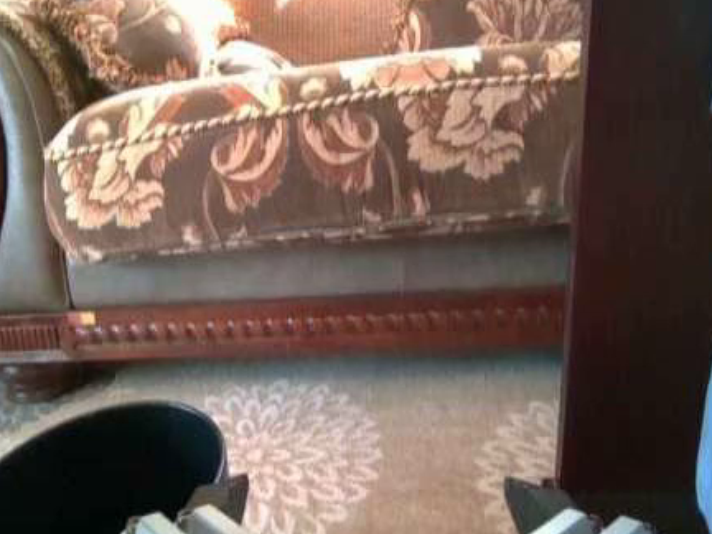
camera to the spot at 487,297 distance pls
Answer in a sentence.
Answer: The range from the camera to the spot at 487,297 is 995 mm.
Depth to the trash bin seen at 60,528, please. Answer in a sentence.
Answer: The trash bin seen at 60,528 is at a depth of 492 mm.
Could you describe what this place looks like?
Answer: It looks like a sitting area with an ornate sofa covered in brown floral fabric with rope-like trim. The floor covering is beige with pale flower designs, and a dark upright panel stands on the right. The tips of a gripper poke in along the bottom edge.
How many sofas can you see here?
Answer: Just one.
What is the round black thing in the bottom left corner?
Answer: It looks like an open bin.
Checking: how far is the trash bin seen at 60,528 from the spot at 487,297? Answer in a sentence.
Answer: The trash bin seen at 60,528 and the spot at 487,297 are 740 mm apart.
Determine whether the spot at 429,470 is located at a distance greater than 2000 mm from the camera.
Answer: No.
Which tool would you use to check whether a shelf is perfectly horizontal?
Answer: A spirit level.
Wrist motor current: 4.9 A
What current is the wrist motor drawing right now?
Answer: The wrist motor is drawing 4.9 A.
